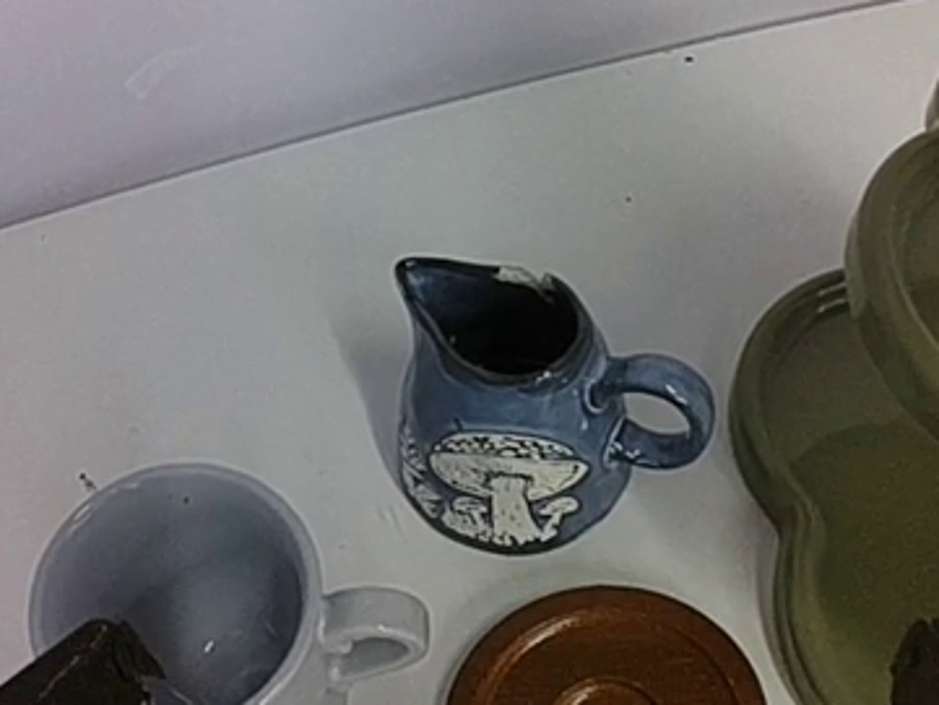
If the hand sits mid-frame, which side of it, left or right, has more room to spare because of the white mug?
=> Right.
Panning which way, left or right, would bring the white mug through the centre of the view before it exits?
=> Left.
